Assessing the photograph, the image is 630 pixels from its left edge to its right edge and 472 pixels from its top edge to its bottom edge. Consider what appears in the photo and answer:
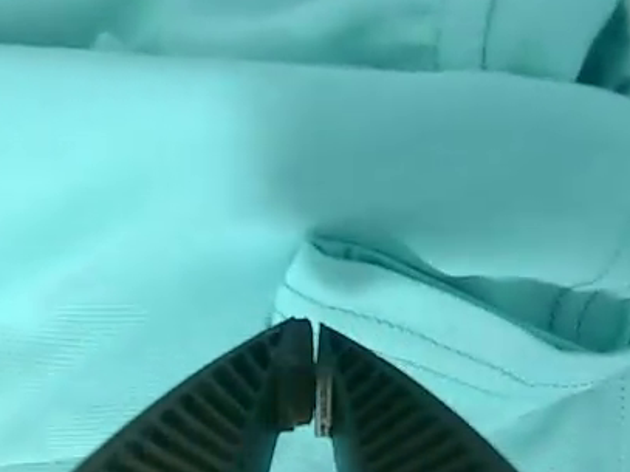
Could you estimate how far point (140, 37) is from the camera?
0.453 ft

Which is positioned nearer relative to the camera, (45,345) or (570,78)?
(570,78)

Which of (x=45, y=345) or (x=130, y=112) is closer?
(x=130, y=112)

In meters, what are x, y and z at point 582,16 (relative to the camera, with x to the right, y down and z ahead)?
(0.043, -0.035, 0.109)

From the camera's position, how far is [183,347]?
0.142 m

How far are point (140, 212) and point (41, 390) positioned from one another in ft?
0.160

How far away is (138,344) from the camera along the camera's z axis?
142 millimetres

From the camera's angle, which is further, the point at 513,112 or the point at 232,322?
the point at 232,322

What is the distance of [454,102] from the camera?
10.8cm

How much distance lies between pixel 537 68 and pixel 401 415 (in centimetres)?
6.0

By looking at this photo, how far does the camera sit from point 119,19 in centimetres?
14.1

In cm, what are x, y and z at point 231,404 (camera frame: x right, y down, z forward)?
(-1.2, 2.5, 10.6)

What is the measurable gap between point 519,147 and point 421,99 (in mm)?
17

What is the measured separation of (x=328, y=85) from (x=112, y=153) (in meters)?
0.039

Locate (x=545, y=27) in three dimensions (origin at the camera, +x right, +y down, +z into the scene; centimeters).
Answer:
(3.7, -3.4, 11.1)

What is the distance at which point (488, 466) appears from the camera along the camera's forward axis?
9.3cm

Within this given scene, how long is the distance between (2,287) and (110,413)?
1.33 inches

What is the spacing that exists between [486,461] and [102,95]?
82 millimetres

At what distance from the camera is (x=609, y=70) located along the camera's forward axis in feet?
0.404

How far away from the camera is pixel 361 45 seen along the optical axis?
122 mm

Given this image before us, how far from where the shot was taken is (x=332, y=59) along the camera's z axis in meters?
0.125
